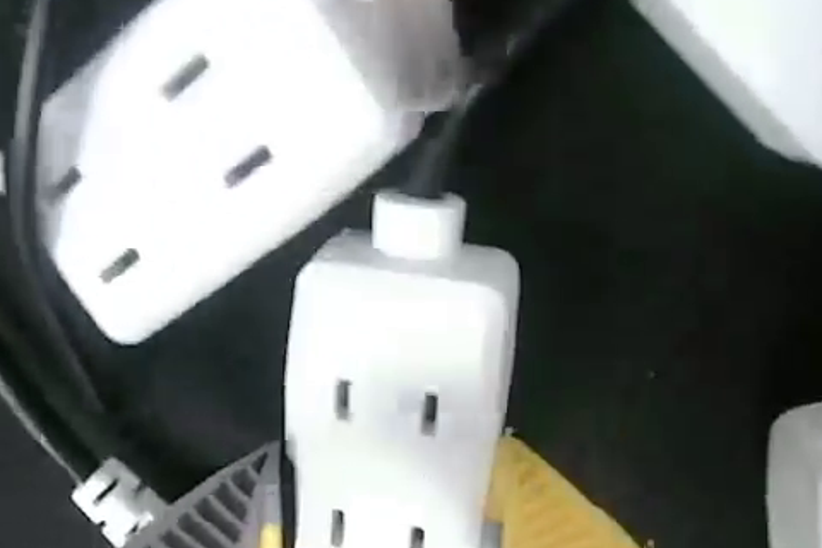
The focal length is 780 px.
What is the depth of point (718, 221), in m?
0.113
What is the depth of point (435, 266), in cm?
10.2
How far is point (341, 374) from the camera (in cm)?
10.7
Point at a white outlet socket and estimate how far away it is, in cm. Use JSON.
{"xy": [401, 377], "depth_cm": 10.5}
